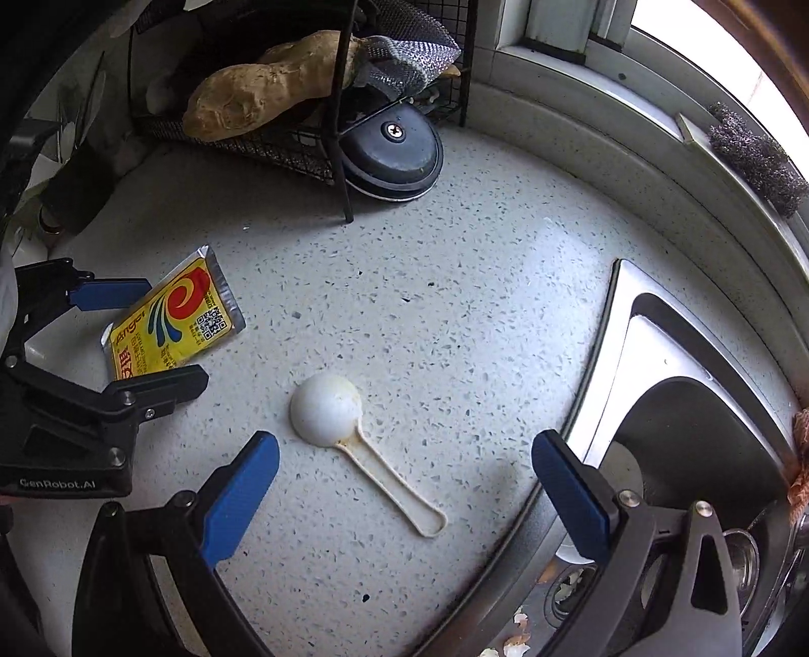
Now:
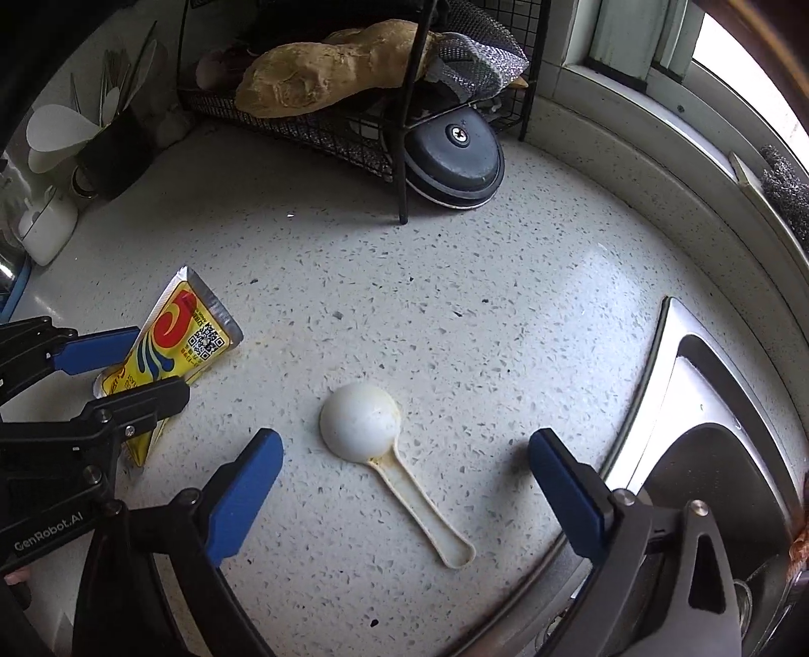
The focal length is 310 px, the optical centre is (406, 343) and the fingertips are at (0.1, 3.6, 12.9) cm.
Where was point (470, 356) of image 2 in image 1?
[420, 336]
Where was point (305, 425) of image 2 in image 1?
[278, 419]
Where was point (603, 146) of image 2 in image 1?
[542, 122]
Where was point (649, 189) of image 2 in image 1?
[592, 157]
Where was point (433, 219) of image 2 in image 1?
[377, 214]
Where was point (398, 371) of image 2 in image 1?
[355, 358]
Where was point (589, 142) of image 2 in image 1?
[528, 119]
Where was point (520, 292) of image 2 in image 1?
[464, 272]
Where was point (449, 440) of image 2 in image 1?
[409, 417]
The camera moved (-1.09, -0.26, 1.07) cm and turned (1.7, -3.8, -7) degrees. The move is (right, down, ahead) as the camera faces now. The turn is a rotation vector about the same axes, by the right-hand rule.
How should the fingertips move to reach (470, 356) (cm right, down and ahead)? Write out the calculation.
Same point in image 1: (420, 336)
Lens distortion: small
Corrected for the turn = (420, 336) rotated by (-1.7, 3.8, 7) degrees = (441, 348)
Shift in x = 441 − 470 = -29 px
Pixels from centre = 441 − 406 = 35 px
Depth = (focal length × move right − pixels from centre × move ahead) / shift = (310 × (-1.09) − 35 × 1.07) / (-29) = (-337.9 − 37.45) / (-29) = -375.35 / (-29) = 12.9 cm
Right of the camera = (x − centre x) × depth / focal length = (470 − 406) × 12.9 / 310 = 2.7 cm
Down from the camera = (y − centre y) × depth / focal length = (356 − 343) × 12.9 / 310 = 0.5 cm
From the fingertips = (right, down, depth) − fingertips = (2.7, 0.5, 12.9) − (0.1, 3.6, 12.9) = (2.6, -3.1, 0.0) cm
Would closing now pinch that exact spot? no
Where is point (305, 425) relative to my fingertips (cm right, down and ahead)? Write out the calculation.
Same point in image 1: (278, 419)
Lens distortion: too large to triangulate
Depth by eye ≈ 11.4 cm
Right of the camera ≈ -4.0 cm
Down from the camera ≈ 3.2 cm
From the fingertips = (right, down, depth) − fingertips = (-4.0, 3.2, 11.4) − (0.1, 3.6, 12.9) = (-4.1, -0.4, -1.5) cm
Would closing now pinch that exact spot? maybe
